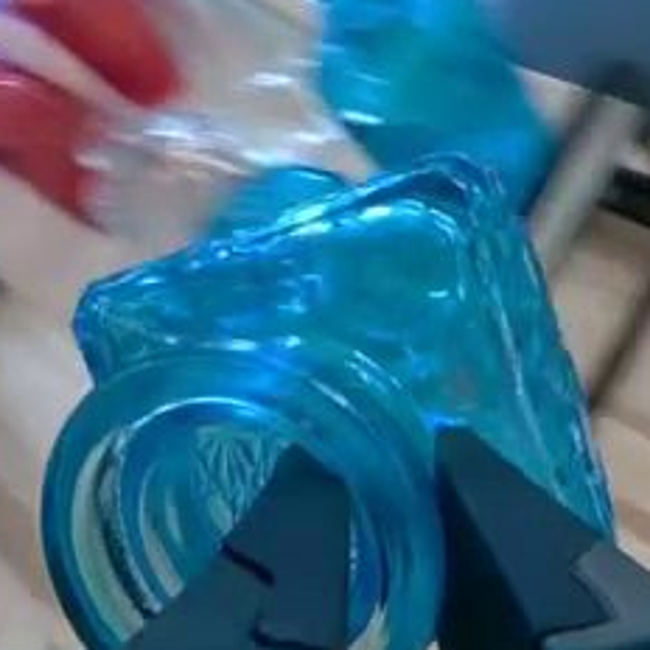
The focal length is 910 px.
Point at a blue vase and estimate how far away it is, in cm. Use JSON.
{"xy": [343, 329], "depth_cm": 11.6}
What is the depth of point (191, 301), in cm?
12.1
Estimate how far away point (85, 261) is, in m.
0.449
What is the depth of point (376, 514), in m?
0.093
